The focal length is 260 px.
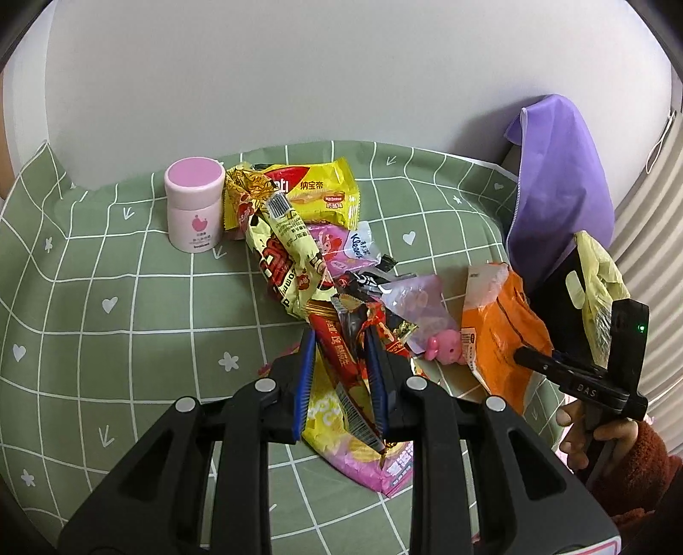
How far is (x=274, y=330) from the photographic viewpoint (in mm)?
197

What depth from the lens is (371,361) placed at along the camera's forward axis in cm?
9.7

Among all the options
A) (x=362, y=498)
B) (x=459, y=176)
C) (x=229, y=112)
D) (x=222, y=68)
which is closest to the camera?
(x=362, y=498)

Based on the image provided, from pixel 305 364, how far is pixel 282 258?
115 millimetres

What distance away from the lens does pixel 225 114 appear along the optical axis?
7.94 inches

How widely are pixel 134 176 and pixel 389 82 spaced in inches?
11.58

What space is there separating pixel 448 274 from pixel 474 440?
24.1 centimetres

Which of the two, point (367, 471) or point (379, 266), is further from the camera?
point (379, 266)

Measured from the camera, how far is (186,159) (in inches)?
7.15

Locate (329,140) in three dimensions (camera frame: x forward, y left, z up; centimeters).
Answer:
(26.4, 1.1, 14.8)

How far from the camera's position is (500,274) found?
0.746ft

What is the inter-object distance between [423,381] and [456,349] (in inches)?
6.51

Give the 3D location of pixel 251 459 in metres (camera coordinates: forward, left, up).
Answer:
(0.048, 0.021, -0.044)

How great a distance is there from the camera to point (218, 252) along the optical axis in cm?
21.9

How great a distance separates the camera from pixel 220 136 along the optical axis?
21.9 centimetres

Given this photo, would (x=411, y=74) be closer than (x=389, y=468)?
No

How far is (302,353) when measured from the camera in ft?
0.320

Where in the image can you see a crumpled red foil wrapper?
(382, 327)
